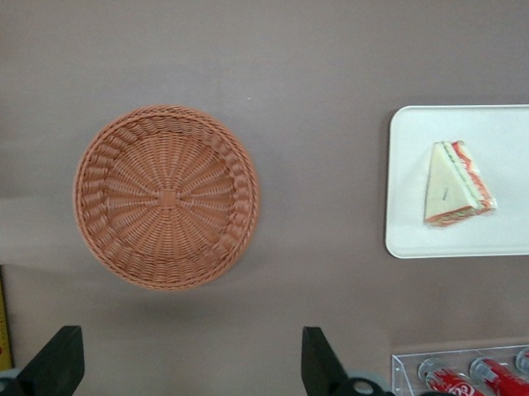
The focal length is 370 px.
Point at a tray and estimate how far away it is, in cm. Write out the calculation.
Position in the image: (413, 219)
Endpoints: (456, 105), (456, 256)
Size in the image = 256 - 105 = 151 px
Physical size ≈ 26.7 cm
Depth = focal length * physical size / size in the image = 370 * 26.7 / 151 = 65.4 cm
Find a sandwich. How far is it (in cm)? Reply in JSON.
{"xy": [454, 184], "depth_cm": 59.0}
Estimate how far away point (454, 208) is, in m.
0.587
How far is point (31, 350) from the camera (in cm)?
66.5
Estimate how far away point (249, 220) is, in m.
0.594
